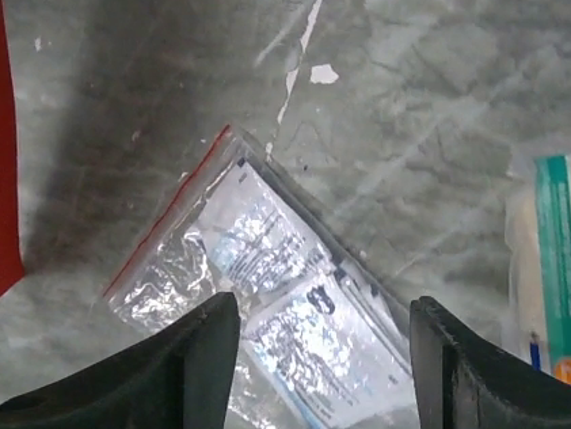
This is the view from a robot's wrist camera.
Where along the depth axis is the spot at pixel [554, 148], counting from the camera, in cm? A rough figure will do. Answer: 15
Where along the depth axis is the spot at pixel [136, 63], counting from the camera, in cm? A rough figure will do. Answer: 19
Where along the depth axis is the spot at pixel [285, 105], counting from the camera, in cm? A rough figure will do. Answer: 18
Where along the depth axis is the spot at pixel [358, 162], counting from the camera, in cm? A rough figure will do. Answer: 17
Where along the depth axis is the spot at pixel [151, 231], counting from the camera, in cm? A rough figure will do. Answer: 21
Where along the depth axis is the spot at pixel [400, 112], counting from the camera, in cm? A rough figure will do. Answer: 16
